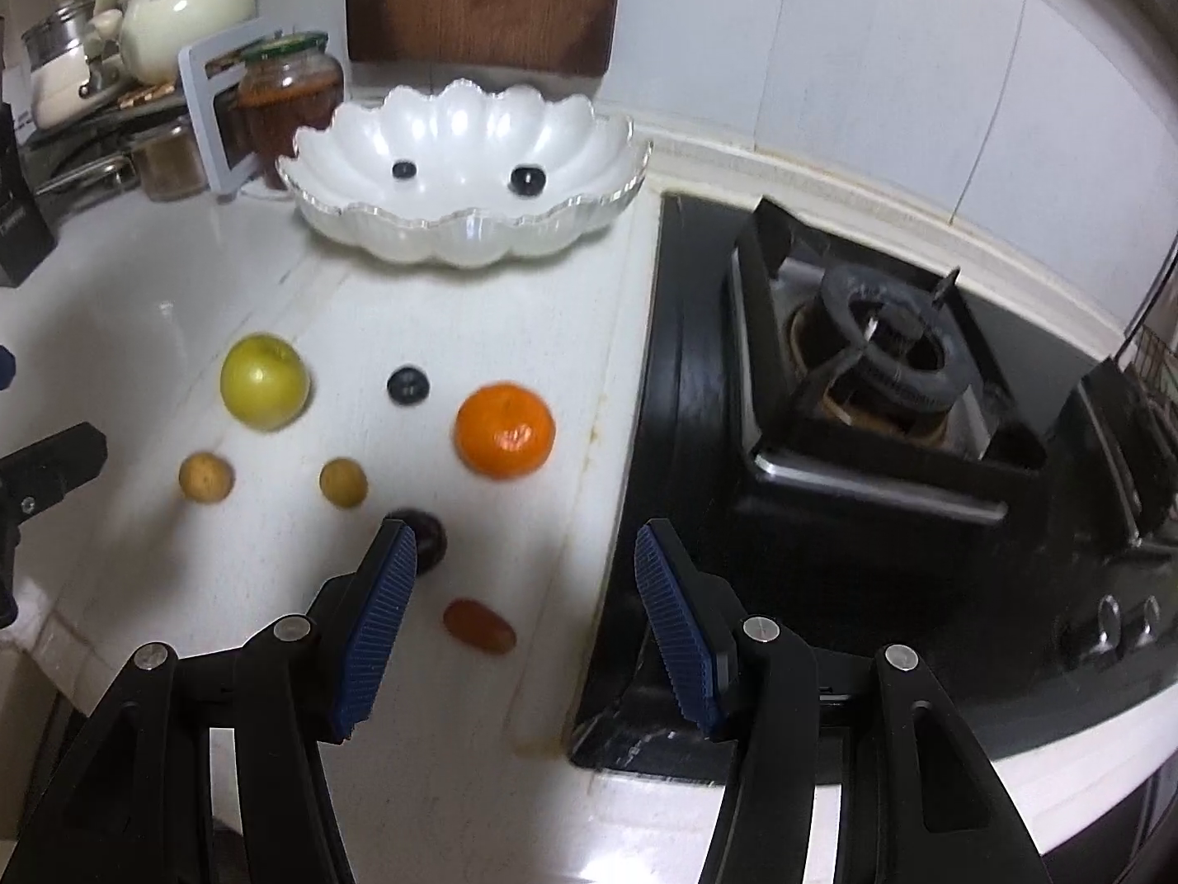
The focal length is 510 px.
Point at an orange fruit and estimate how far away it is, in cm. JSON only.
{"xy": [501, 426], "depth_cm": 21.5}
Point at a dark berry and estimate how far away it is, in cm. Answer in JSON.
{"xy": [428, 531], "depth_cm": 19.4}
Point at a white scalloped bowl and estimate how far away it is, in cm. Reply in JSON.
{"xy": [355, 166], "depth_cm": 39.8}
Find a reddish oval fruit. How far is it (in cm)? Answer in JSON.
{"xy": [469, 620], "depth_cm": 17.8}
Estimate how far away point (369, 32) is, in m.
0.40
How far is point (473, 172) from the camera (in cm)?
42.7
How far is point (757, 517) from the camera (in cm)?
21.7
